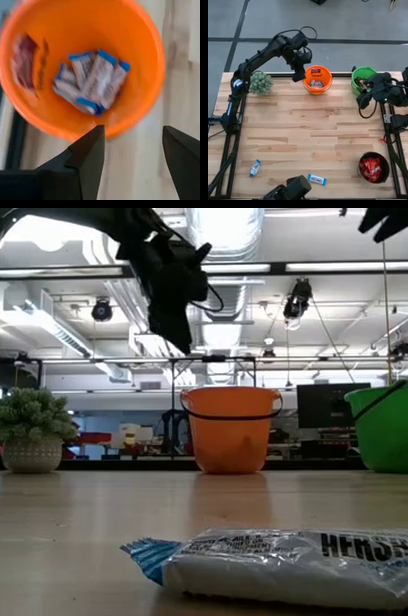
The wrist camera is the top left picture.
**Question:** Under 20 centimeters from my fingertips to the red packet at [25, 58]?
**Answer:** yes

